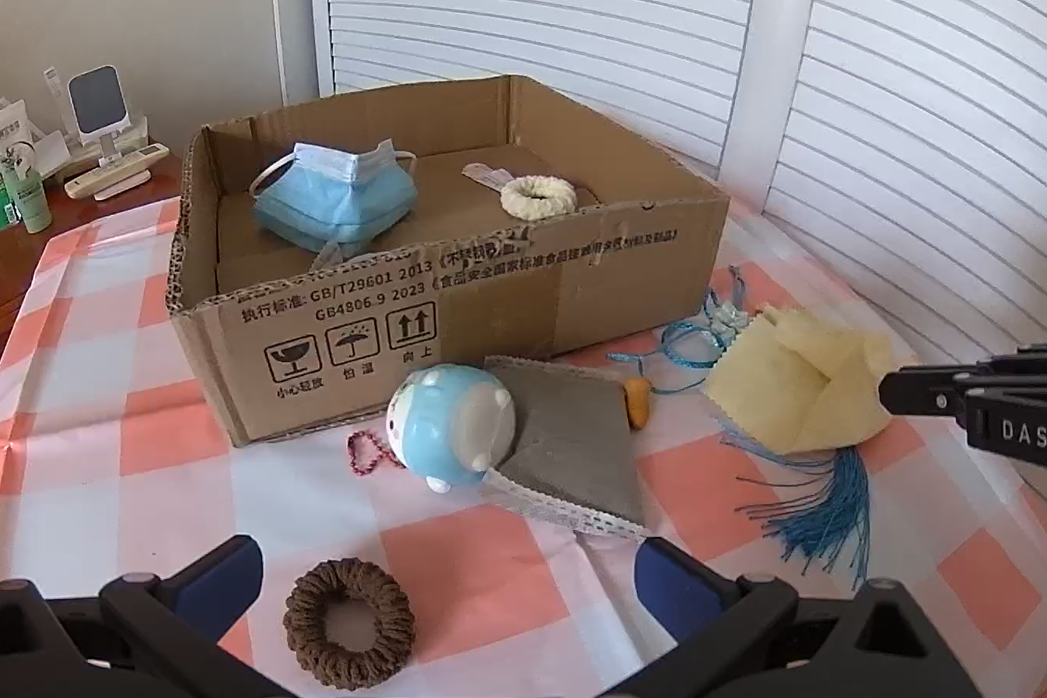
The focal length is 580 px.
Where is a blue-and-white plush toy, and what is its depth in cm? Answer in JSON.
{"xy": [448, 417], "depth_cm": 19.9}
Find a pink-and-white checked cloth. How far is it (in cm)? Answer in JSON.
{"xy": [103, 466], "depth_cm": 23.0}
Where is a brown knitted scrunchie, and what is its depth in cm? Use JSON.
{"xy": [353, 579], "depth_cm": 18.6}
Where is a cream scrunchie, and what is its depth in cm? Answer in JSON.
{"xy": [530, 199], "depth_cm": 32.1}
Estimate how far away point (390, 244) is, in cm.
31.0
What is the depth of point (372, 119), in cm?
38.8
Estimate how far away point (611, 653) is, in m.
0.176
